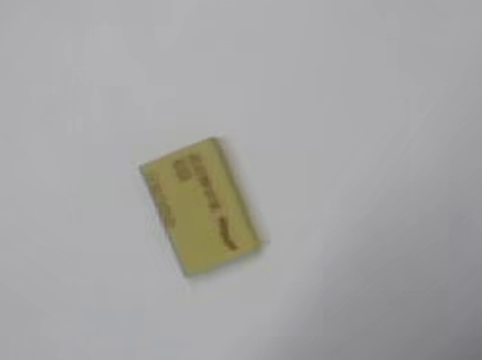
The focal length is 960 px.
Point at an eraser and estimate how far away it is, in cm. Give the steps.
Pixel: (198, 206)
Endpoints: (178, 149), (226, 264)
Size in pixels = √((226 - 178)² + (264 - 149)²) = 125 px
Actual size ≈ 3.1 cm
Distance = focal length × actual size / size in pixels = 960 × 3.1 / 125 = 23.8 cm
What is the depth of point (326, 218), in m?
0.248
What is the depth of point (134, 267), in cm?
25.5
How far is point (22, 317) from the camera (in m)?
0.260
